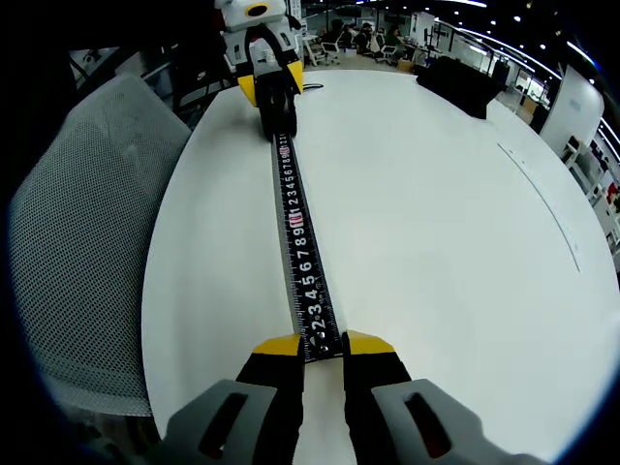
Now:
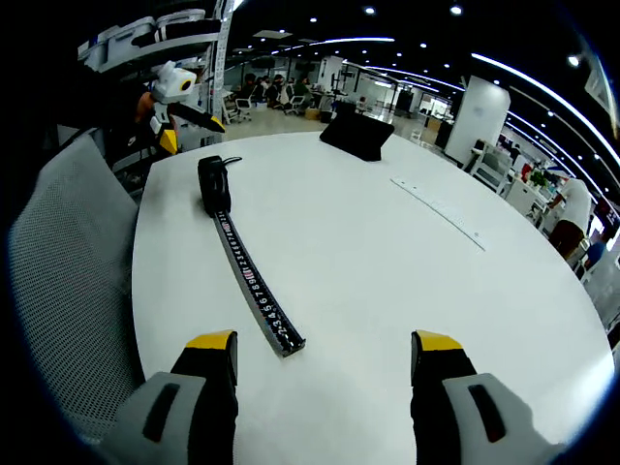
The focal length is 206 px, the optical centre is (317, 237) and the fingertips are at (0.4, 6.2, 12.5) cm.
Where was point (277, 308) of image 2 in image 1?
[322, 284]
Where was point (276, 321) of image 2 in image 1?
[315, 305]
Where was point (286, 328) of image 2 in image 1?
[325, 322]
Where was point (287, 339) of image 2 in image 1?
[321, 341]
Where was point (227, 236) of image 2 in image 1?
[281, 164]
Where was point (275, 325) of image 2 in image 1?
[311, 313]
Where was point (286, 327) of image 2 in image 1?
[325, 321]
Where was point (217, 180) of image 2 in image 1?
[276, 95]
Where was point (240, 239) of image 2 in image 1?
[298, 169]
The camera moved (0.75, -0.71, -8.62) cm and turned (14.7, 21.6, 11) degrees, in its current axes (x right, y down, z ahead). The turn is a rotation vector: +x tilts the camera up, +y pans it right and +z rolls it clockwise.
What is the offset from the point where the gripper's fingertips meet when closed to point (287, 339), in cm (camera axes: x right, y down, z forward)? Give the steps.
In image 1: (321, 341)
Lens distortion: small
Without the rotation = (321, 341) rotated by (-14.7, -21.6, -11) degrees = (265, 432)
Parallax in y = 432 - 339 = 93 px
Pixels from centre = 432 - 237 = 195 px
Depth = (focal length * move down - pixels from centre * move ahead) / parallax = (206 * (-0.71) - 195 * (-8.62)) / 93 = (-146.26 - (-1680.9)) / 93 = 1534.64 / 93 = 16.5 cm
Right of the camera: about -2.7 cm
Down from the camera: about 9.1 cm
From the fingertips = (right, down, depth) - fingertips = (-2.7, 9.1, 16.5) - (0.4, 6.2, 12.5) = (-3.1, 2.9, 4.0) cm
Would closing now pinch that exact spot? no
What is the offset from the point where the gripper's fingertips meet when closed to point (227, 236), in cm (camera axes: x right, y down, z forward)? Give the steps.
In image 1: (281, 164)
Lens distortion: too large to triangulate
Depth: about 26.5 cm
Right of the camera: about -12.5 cm
Down from the camera: about -0.1 cm
From the fingertips = (right, down, depth) - fingertips = (-12.5, -0.1, 26.5) - (0.4, 6.2, 12.5) = (-12.9, -6.3, 14.0) cm
Would closing now pinch that exact spot? no
